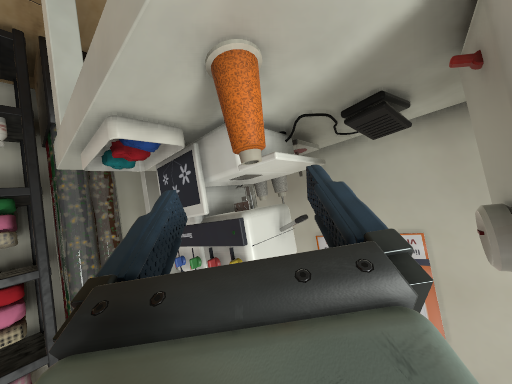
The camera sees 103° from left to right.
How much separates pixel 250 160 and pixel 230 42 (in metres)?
0.111

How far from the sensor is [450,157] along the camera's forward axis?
52.6 centimetres

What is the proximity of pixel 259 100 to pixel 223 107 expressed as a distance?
0.037 meters

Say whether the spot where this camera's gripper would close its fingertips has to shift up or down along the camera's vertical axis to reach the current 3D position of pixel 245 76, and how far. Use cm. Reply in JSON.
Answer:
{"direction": "up", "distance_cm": 11.4}

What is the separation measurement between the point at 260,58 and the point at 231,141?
0.313 ft

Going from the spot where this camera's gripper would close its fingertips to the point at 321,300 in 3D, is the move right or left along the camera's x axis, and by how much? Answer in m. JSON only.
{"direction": "right", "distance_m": 0.026}

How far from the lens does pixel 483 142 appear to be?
0.238m

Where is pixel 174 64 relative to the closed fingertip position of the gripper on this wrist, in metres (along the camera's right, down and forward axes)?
(-0.075, -0.134, 0.058)

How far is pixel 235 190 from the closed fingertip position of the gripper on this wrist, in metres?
0.357

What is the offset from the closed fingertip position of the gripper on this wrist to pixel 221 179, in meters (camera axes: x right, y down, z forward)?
(-0.055, -0.025, 0.228)

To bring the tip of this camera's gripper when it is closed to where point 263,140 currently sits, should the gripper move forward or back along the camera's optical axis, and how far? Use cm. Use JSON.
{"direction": "forward", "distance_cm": 5.4}

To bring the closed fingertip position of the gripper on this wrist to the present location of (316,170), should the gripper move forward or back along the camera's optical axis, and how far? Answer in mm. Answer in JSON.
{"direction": "back", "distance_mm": 19}

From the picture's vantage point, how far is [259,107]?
0.206 metres

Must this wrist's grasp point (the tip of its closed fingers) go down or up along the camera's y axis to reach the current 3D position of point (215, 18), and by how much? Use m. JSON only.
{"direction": "up", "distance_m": 0.146}

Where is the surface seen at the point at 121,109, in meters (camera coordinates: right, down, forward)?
(-0.181, -0.111, 0.274)

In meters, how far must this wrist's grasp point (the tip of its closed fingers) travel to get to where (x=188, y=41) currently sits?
0.153

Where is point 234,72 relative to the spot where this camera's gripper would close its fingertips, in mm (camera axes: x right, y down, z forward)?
(-11, -117, 43)

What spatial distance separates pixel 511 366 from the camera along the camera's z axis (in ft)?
1.585

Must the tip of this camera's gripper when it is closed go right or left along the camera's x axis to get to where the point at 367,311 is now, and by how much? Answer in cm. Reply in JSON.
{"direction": "right", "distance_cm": 3.6}

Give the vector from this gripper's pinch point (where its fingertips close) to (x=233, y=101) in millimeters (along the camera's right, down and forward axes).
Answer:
(-13, -90, 45)
